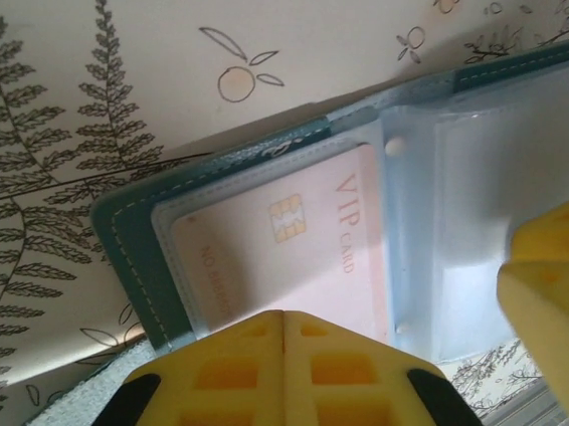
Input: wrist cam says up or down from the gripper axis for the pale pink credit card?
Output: Up.
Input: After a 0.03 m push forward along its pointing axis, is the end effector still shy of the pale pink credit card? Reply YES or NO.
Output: NO.
